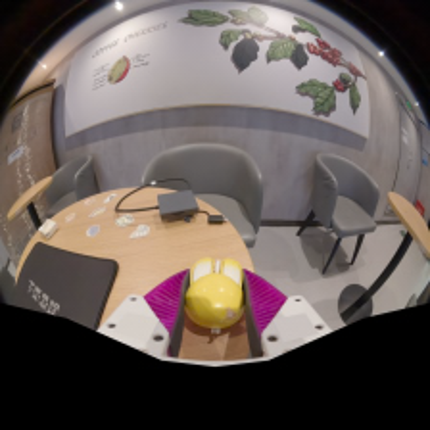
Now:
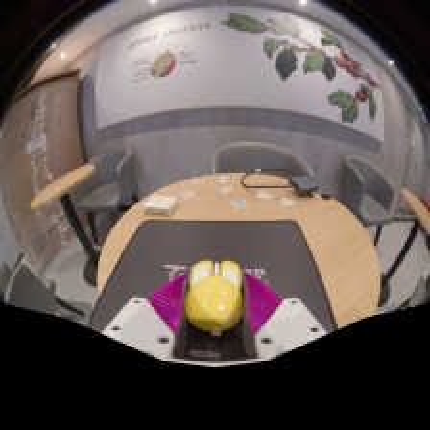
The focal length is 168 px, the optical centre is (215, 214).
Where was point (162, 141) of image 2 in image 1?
[118, 146]
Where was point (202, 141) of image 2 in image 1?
[154, 145]
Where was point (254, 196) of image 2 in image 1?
[113, 222]
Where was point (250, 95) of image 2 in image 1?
[202, 92]
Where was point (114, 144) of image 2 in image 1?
[79, 151]
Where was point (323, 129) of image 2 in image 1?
[290, 125]
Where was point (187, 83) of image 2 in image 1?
[139, 86]
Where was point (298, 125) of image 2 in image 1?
[259, 122]
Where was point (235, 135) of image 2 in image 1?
[187, 137]
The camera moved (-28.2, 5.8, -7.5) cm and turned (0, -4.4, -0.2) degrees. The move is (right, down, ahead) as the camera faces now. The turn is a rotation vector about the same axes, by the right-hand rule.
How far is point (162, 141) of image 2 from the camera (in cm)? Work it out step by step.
In image 1: (118, 146)
Lens distortion: too large to triangulate
Depth ≈ 134.6 cm
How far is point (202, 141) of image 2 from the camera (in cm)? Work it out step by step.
In image 1: (154, 145)
Lens distortion: too large to triangulate
Depth ≈ 131.9 cm
